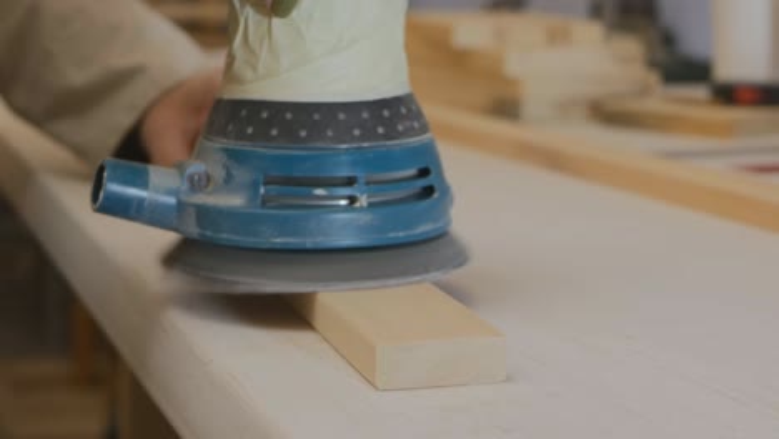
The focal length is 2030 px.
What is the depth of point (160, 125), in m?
1.386
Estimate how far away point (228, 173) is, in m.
1.023
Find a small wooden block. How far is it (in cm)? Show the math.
Location: (406, 336)
Endpoints: (288, 300), (505, 361)
Span in pixels = √((505 - 288)² + (361 - 300)²) = 225 px
True span ≈ 10.4 cm
Depth = focal length × true span / span in pixels = 2030 × 10.4 / 225 = 93.8 cm
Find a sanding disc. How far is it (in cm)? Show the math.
Location: (318, 266)
Endpoints: (172, 266), (465, 263)
Span in pixels = √((465 - 172)² + (266 - 263)²) = 293 px
True span ≈ 14.7 cm
Depth = focal length × true span / span in pixels = 2030 × 14.7 / 293 = 101.8 cm
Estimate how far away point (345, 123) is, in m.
1.014
